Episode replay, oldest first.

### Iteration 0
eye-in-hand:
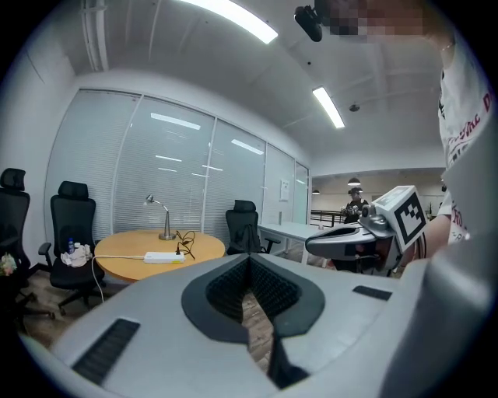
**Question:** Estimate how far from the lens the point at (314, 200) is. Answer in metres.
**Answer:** 4.30m


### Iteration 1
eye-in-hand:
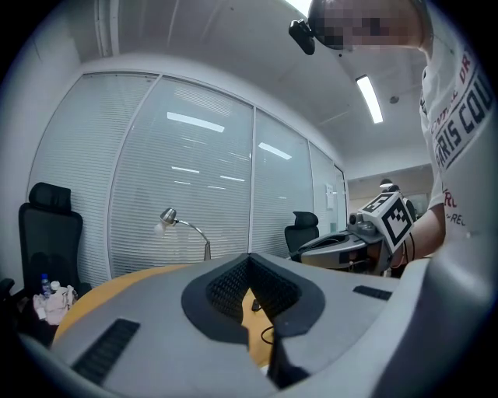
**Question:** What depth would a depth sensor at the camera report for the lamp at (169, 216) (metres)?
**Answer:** 0.40m

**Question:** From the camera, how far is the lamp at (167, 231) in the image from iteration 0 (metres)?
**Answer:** 0.89m

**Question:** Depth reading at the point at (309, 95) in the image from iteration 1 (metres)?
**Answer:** 1.75m

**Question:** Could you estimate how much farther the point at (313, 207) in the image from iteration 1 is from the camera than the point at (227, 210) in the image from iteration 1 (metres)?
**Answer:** 0.67m

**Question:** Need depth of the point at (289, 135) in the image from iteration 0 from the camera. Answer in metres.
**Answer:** 2.87m

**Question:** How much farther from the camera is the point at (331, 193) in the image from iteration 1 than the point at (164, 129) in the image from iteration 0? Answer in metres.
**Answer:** 0.91m

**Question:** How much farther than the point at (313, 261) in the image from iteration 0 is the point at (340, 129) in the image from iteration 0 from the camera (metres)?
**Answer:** 0.49m

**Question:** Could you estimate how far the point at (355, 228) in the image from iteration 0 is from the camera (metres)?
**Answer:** 0.15m

